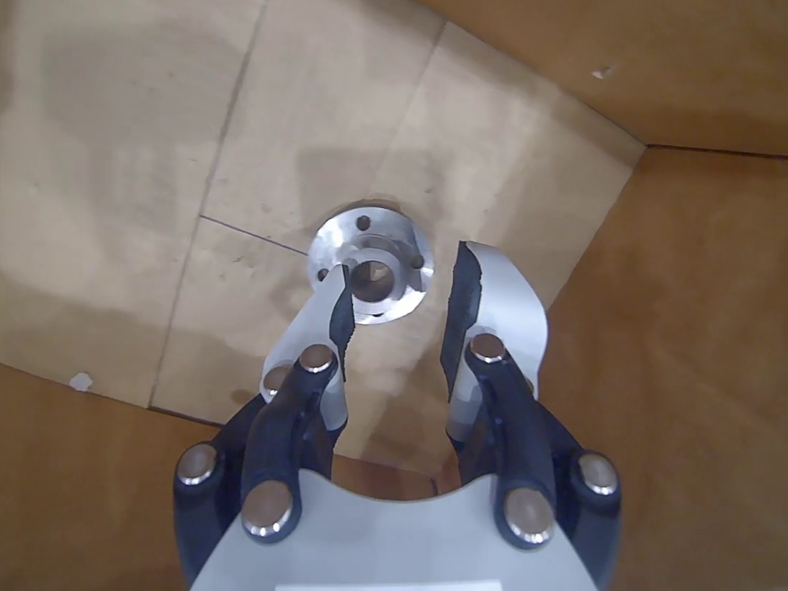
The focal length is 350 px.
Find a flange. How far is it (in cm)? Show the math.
Location: (385, 251)
Edge pixels: (325, 223), (420, 301)
Size in pixels = √((420 − 325)² + (301 − 223)²) = 123 px
Actual size ≈ 5.6 cm
Distance from the camera = focal length × actual size ÷ size in pixels = 350 × 5.6 ÷ 123 = 15.9 cm
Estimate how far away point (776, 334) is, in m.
0.089
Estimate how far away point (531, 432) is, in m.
0.070
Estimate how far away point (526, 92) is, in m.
0.141
